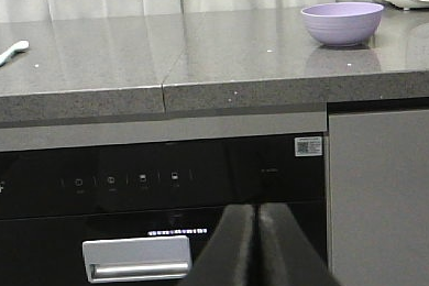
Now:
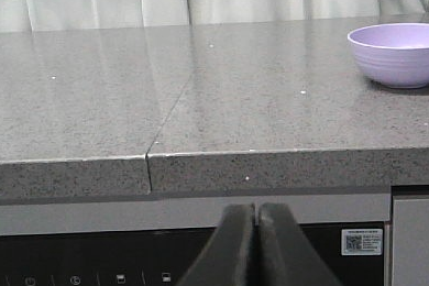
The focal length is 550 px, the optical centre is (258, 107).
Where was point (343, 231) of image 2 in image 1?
[296, 139]
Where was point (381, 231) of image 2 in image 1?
[321, 138]
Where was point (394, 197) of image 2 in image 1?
[329, 114]
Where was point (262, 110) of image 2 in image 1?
[239, 61]
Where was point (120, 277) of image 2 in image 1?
[142, 177]
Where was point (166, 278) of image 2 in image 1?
[175, 177]
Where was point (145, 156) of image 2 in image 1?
[161, 86]
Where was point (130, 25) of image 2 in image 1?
[133, 14]
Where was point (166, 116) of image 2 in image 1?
[172, 66]
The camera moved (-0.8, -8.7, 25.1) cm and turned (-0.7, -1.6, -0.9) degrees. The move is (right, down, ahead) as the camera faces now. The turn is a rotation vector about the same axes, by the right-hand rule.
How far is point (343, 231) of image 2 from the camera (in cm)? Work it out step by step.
Same point in image 1: (296, 139)
Lens distortion: small
Without the rotation = (296, 139) rotated by (0.7, 1.6, 0.9) degrees = (311, 133)
Disparity in y = 133 - 231 = -98 px
Pixels from centre = 133 - 107 = 26 px
Depth = (focal length · move down - pixels from centre · move ahead) / disparity = (550 · (-8.7) - 26 · 25.1) / (-98) = (-4785 - 652.6) / (-98) = -5437.6 / (-98) = 55.5 cm
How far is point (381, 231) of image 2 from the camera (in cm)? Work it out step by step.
Same point in image 1: (321, 138)
Lens distortion: small
Without the rotation = (321, 138) rotated by (0.7, 1.6, 0.9) degrees = (336, 132)
Disparity in y = 132 - 231 = -99 px
Pixels from centre = 132 - 107 = 25 px
Depth = (focal length · move down - pixels from centre · move ahead) / disparity = (550 · (-8.7) - 25 · 25.1) / (-99) = (-4785 - 627.5) / (-99) = -5412.5 / (-99) = 54.7 cm
